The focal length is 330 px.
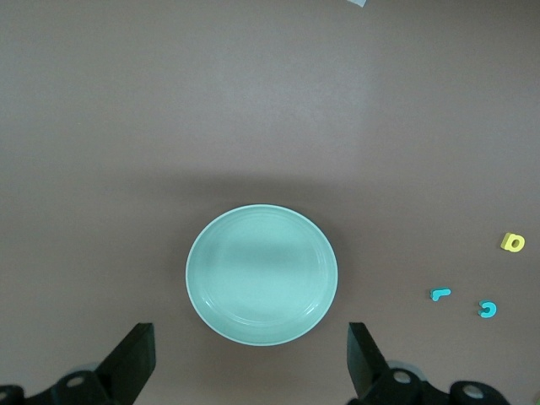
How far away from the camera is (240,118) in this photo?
16.03 inches

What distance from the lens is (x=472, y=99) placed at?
0.406m

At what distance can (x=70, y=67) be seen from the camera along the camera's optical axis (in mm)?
391

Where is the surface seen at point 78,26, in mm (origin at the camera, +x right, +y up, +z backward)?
(-229, 212, -382)

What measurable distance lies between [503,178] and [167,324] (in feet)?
1.643

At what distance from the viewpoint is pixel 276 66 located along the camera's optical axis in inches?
15.54

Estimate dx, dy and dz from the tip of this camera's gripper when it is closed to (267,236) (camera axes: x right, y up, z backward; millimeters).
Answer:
(3, 22, -271)

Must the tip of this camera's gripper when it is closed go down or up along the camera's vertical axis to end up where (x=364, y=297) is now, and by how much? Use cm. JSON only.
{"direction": "down", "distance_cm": 6.7}

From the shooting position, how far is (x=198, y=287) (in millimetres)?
436

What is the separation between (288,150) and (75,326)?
1.280 feet

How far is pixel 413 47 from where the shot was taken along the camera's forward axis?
1.287ft

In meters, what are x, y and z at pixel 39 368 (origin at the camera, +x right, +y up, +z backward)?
(-0.343, -0.239, -0.477)

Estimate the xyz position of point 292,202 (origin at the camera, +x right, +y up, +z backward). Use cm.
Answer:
(2.6, 0.5, -43.1)

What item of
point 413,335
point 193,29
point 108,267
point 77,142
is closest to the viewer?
point 193,29

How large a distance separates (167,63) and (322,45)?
0.188 metres

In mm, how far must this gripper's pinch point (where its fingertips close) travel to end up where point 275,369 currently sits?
368

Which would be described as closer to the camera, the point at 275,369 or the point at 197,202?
the point at 197,202

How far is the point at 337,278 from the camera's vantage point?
454mm

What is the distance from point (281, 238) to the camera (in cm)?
43.6

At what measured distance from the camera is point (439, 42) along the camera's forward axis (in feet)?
1.285

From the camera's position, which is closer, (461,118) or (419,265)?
(461,118)

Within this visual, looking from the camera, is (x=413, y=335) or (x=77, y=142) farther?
(x=413, y=335)

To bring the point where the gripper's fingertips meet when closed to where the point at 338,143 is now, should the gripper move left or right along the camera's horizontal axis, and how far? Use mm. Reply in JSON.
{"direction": "right", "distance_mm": 94}

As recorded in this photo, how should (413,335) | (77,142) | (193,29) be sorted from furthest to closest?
(413,335), (77,142), (193,29)

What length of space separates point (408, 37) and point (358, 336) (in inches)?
15.15

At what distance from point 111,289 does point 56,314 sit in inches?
3.54

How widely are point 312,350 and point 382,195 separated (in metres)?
0.247
